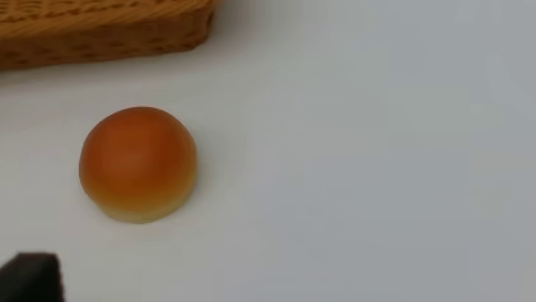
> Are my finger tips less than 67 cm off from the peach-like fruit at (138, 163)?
Yep
